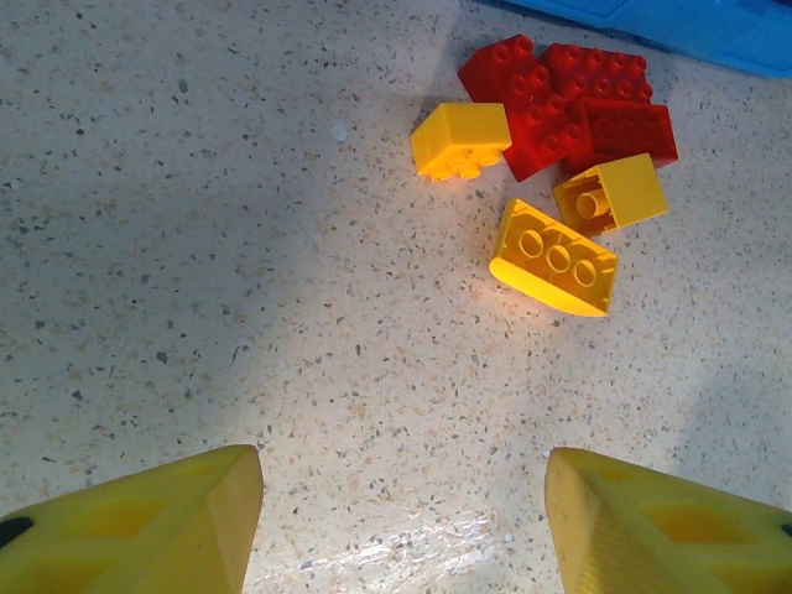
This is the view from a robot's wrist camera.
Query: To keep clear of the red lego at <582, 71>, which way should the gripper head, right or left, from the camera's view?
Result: left
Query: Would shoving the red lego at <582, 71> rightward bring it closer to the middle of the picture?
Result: no
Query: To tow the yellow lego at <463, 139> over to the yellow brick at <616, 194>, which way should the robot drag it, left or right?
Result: right
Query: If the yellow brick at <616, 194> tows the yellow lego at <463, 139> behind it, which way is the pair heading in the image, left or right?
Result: right
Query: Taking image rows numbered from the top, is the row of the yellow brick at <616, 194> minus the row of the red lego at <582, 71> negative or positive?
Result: positive
